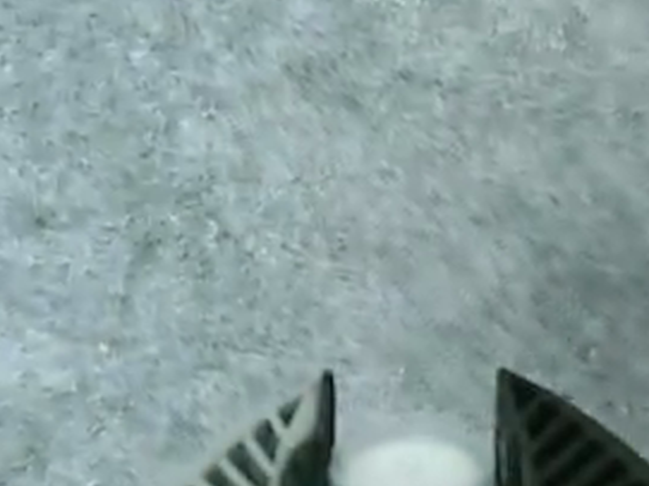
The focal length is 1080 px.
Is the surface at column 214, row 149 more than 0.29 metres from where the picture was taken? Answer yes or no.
no
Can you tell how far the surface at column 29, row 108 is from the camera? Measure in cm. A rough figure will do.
21 centimetres
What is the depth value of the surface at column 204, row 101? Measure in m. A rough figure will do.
0.20 metres
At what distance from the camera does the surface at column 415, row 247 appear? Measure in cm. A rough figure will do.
20 centimetres
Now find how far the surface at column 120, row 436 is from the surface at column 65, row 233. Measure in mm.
39 millimetres
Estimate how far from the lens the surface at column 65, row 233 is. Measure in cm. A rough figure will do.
21 centimetres
